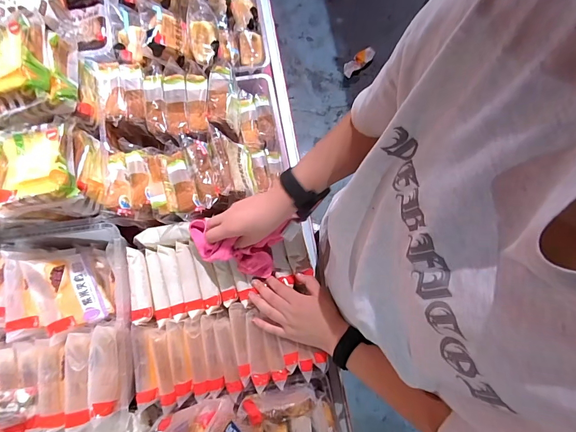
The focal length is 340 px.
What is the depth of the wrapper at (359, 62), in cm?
168.0
